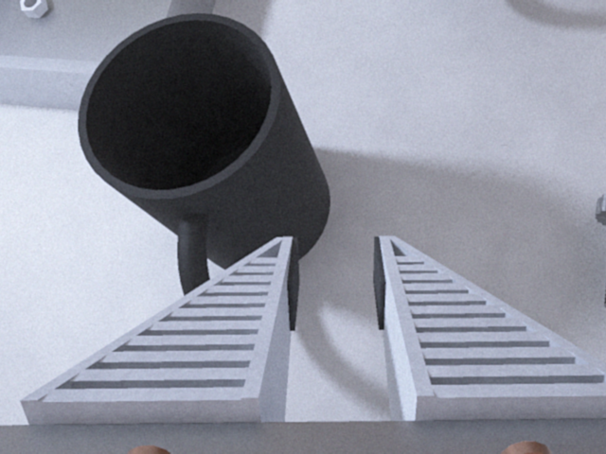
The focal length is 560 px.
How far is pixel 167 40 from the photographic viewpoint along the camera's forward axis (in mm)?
211

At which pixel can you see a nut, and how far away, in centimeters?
(33, 8), 34.6 centimeters

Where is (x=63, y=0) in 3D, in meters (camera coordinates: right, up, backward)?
(-0.146, 0.139, -0.353)

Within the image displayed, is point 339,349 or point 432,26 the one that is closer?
point 339,349

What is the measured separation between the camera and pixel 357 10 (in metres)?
0.308

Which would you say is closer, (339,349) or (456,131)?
(339,349)

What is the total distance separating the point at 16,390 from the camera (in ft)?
0.905

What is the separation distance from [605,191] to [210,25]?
0.184 meters

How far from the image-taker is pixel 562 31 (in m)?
0.277

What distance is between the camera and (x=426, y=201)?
26.3 centimetres

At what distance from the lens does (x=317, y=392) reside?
0.245m

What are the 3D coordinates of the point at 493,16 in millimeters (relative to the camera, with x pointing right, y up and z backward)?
(100, 111, -289)

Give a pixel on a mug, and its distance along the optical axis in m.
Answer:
(193,130), 0.261 m

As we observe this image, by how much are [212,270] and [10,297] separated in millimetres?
107

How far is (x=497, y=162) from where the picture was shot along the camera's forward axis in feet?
0.858

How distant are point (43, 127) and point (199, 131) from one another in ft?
0.387

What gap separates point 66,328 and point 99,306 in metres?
0.019

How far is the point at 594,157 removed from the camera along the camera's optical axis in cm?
25.2
